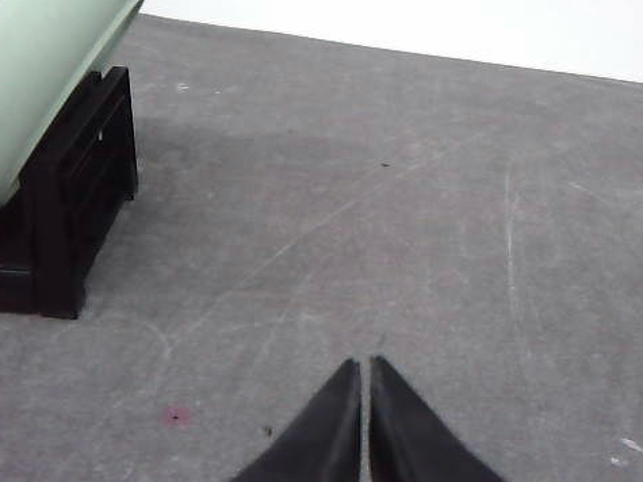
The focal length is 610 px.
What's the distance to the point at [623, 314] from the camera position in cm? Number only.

32.9

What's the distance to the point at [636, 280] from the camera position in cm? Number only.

35.6

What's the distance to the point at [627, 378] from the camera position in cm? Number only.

28.9

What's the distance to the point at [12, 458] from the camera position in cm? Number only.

22.9

